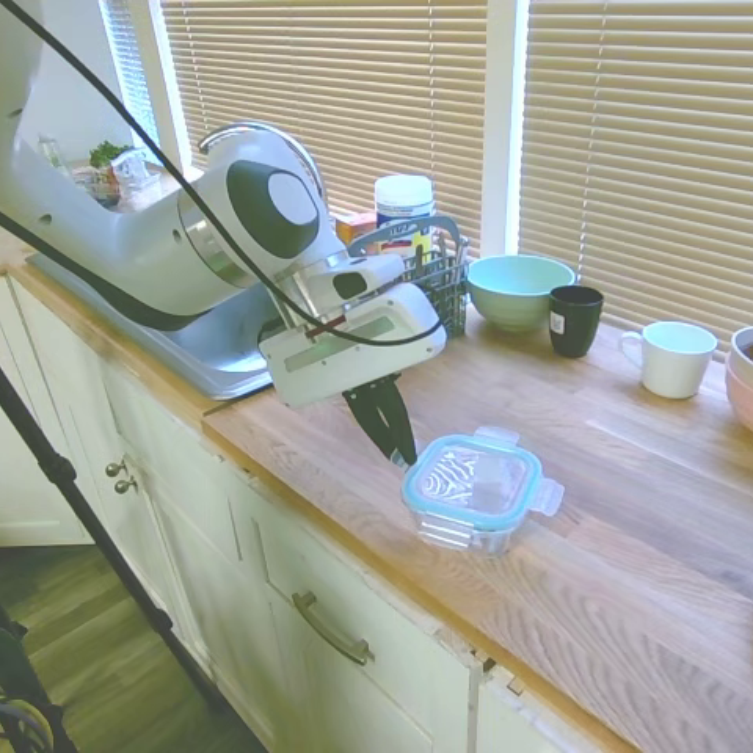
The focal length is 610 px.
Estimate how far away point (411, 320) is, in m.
0.56
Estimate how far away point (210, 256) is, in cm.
47.1
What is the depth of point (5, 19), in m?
0.30
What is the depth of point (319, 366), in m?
0.62
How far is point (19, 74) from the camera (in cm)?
32.1
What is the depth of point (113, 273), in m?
0.48
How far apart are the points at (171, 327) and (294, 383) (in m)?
0.15
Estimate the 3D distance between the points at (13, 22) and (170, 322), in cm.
25.4
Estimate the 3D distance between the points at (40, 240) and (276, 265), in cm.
16.2
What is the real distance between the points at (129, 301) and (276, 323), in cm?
16.3
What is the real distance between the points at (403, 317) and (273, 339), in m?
0.16
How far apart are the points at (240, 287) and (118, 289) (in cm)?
9.3
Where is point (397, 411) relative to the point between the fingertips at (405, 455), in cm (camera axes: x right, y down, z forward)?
-0.6, -4.8, -2.3
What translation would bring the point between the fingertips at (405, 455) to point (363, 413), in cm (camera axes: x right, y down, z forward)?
-4.3, -4.6, -1.6
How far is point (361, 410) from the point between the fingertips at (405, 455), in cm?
6.8
